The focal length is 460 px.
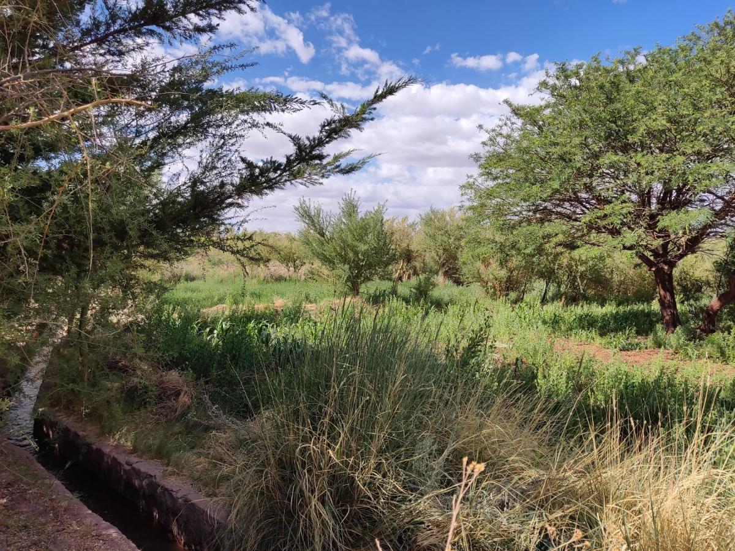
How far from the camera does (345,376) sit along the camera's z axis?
2734 millimetres

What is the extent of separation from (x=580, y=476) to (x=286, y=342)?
299 cm

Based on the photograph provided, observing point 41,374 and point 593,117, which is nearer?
point 41,374

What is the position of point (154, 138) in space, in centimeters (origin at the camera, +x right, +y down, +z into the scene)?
(-222, -143, 485)

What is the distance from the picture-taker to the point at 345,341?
296cm

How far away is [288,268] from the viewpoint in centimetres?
1917

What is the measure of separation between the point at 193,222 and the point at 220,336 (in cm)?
150

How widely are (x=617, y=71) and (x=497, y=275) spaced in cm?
596

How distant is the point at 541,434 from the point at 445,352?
34.5 inches

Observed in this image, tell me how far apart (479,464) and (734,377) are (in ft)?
18.8

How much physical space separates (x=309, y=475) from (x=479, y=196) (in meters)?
7.54

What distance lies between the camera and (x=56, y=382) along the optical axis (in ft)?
13.1

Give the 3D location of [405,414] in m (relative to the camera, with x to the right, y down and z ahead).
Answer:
(0.22, 0.81, 2.70)

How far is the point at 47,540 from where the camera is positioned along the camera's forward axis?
8.23 feet

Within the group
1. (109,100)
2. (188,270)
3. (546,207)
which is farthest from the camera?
(188,270)

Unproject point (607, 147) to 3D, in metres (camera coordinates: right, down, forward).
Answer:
(4.00, -2.13, 7.73)

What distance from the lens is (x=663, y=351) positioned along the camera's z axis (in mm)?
6805

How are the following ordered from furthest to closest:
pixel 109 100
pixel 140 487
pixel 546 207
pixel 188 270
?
pixel 188 270, pixel 546 207, pixel 140 487, pixel 109 100

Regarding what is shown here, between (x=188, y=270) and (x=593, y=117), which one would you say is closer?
(x=593, y=117)

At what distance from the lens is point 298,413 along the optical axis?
2.73 m

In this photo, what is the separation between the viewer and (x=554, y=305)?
36.8 ft

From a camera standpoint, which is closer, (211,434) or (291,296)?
(211,434)

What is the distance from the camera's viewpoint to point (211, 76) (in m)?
4.89
